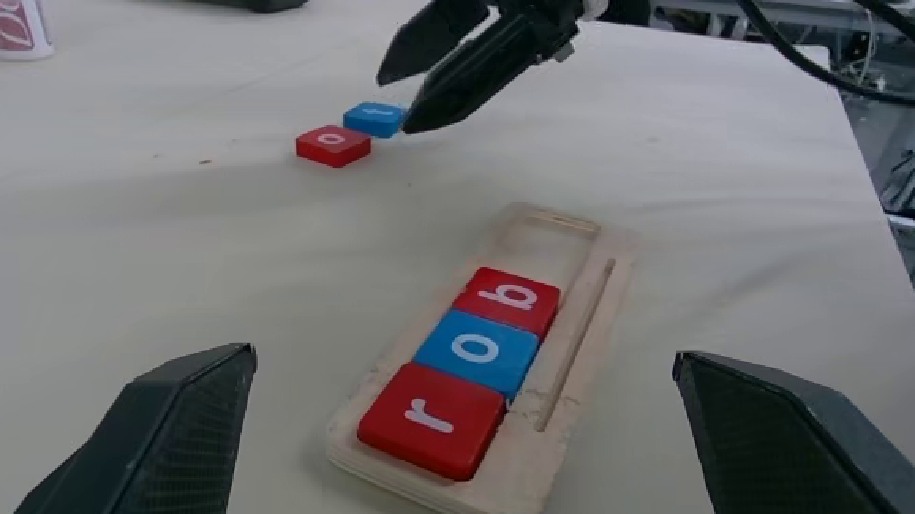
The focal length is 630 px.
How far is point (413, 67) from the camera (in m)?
0.361
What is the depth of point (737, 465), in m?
0.085
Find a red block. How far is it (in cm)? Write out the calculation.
Position in the image: (435, 421)
Edges: (379, 395), (489, 443)
Size in pixels = √((489 - 379)² + (443 - 395)²) = 120 px
Physical size ≈ 3.5 cm
Depth = focal length × physical size / size in pixels = 630 × 3.5 / 120 = 18.4 cm
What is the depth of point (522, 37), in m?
0.278
